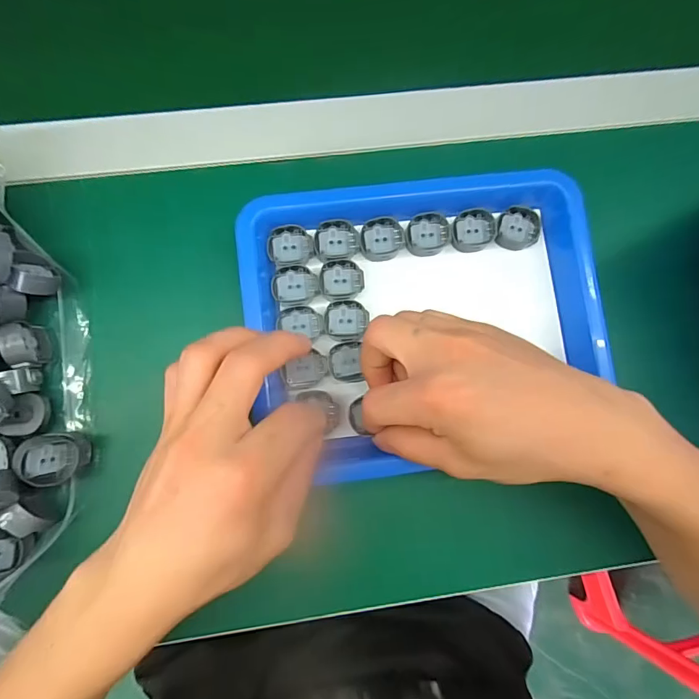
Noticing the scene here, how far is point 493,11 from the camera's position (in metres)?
1.10

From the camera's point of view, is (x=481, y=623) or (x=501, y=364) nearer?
(x=501, y=364)

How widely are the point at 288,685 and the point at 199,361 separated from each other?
29.5 centimetres

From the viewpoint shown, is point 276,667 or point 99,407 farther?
point 276,667

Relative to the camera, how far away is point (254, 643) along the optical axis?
0.36 m

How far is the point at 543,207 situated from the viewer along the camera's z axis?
0.29 meters

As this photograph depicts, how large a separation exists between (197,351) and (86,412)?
0.394 feet

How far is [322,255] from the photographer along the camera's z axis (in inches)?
10.96

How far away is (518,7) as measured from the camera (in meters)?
1.08

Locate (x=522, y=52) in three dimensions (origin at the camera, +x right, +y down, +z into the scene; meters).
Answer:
(0.454, -0.782, 1.146)

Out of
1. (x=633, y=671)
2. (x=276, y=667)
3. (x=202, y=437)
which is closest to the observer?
(x=202, y=437)

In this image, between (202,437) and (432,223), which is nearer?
(202,437)

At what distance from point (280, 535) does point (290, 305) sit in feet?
0.44

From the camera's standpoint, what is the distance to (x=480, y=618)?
1.312 ft

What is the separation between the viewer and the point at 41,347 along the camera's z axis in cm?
27.1

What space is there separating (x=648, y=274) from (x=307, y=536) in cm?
31.1

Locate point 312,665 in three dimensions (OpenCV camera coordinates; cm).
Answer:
(-3.0, 25.5, 35.1)

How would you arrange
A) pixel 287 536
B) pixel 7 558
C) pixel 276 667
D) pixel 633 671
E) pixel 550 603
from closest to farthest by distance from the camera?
pixel 287 536
pixel 7 558
pixel 276 667
pixel 633 671
pixel 550 603

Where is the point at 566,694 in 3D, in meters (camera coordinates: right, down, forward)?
(0.505, 0.802, 1.013)

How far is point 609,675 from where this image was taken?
38.22 inches

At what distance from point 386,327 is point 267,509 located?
0.10 m

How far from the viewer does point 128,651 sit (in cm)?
18.6

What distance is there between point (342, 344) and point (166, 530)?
0.462 ft
